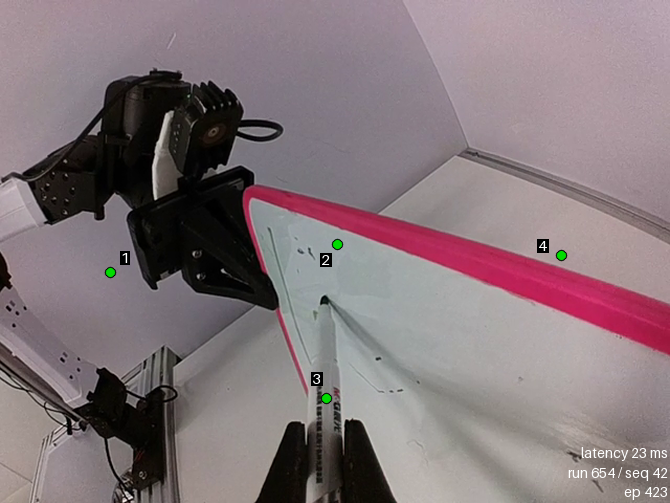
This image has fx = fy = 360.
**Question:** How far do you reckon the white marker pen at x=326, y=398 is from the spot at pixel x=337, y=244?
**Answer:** 2 in

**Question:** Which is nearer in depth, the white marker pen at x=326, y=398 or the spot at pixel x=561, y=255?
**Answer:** the white marker pen at x=326, y=398

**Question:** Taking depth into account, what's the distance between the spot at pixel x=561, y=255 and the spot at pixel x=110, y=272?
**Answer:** 28 in

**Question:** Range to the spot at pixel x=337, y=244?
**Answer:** 5 in

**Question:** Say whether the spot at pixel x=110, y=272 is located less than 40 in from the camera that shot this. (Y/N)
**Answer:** Y

